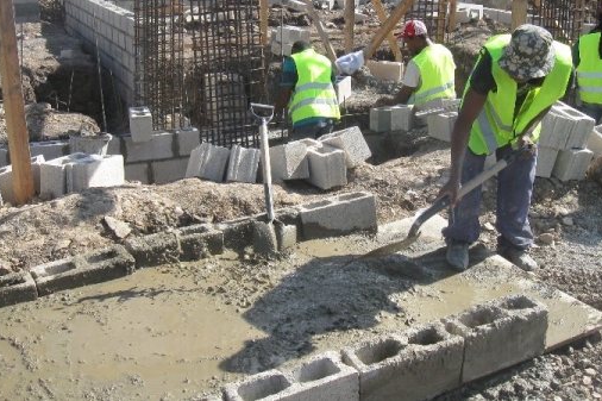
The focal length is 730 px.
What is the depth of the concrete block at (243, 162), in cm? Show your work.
Edge pixels: (245, 147), (239, 182)
Real size ≈ 27.3 cm
Size in the image = √((245 - 239)² + (182 - 147)²) = 36 px
Depth = focal length × real size / size in the image = 730 × 27.3 / 36 = 553.6 cm
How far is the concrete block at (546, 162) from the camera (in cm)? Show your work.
Edge pixels: (547, 147), (547, 178)
Real size ≈ 23.1 cm
Size in the image = 178 - 147 = 31 px
Depth = focal length × real size / size in the image = 730 × 23.1 / 31 = 544.0 cm
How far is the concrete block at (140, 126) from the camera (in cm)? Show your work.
Edge pixels: (139, 106), (142, 142)
Real size ≈ 32.8 cm
Size in the image = √((142 - 139)² + (142 - 106)²) = 36 px
Depth = focal length × real size / size in the image = 730 × 32.8 / 36 = 665.1 cm
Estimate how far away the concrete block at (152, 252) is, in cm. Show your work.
Edge pixels: (125, 247), (179, 238)
Real size ≈ 30.6 cm
Size in the image = √((179 - 125)² + (247 - 238)²) = 55 px
Depth = focal length × real size / size in the image = 730 × 30.6 / 55 = 406.1 cm
